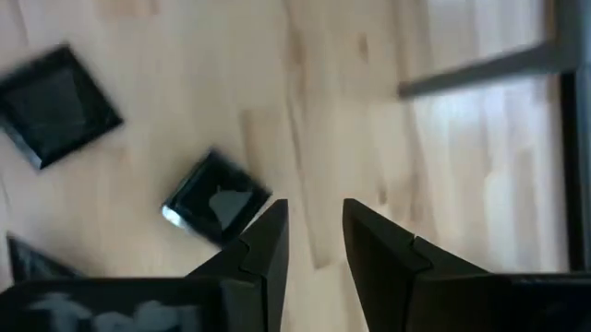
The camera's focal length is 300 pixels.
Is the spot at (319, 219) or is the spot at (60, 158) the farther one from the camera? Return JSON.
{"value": "spot at (319, 219)"}

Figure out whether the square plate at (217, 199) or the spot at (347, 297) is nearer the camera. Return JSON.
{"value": "square plate at (217, 199)"}

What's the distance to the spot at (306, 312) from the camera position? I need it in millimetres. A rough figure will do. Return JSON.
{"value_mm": 282}

